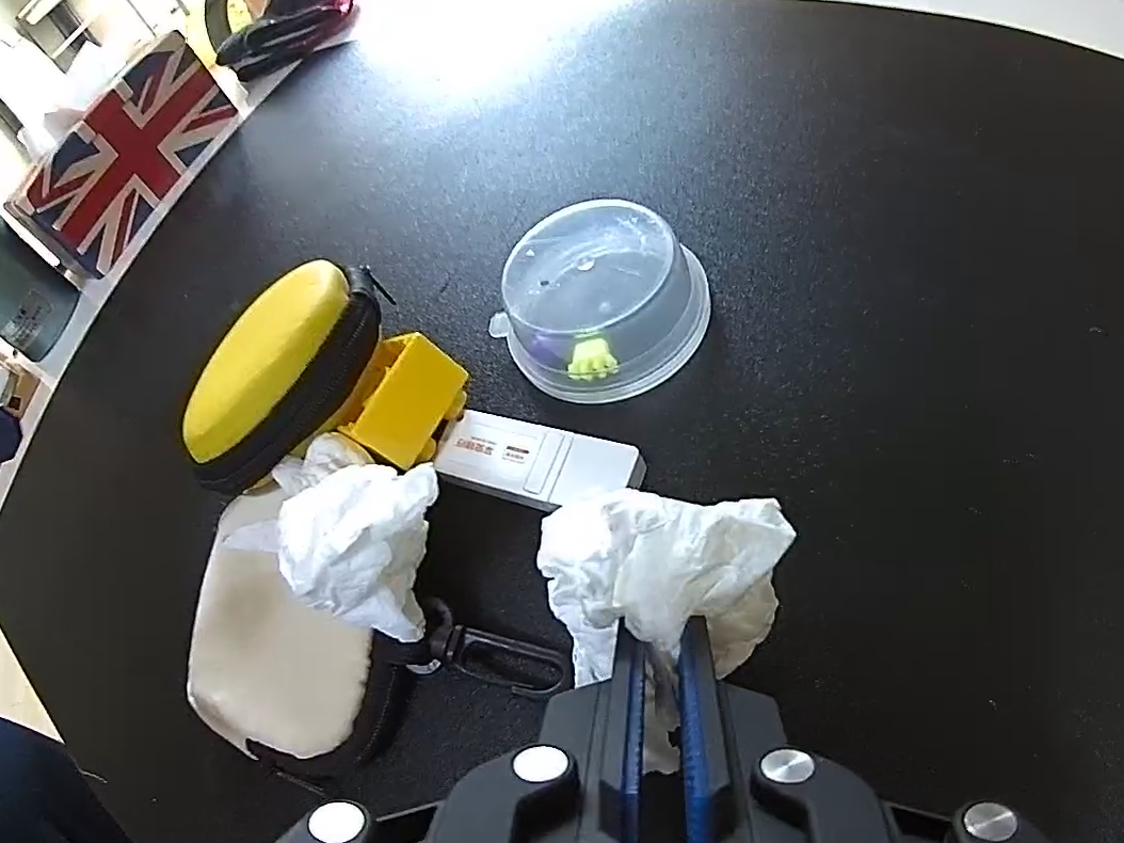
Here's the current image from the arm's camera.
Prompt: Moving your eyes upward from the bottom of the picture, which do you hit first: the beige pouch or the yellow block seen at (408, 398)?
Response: the beige pouch

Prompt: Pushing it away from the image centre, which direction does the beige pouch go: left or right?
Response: left

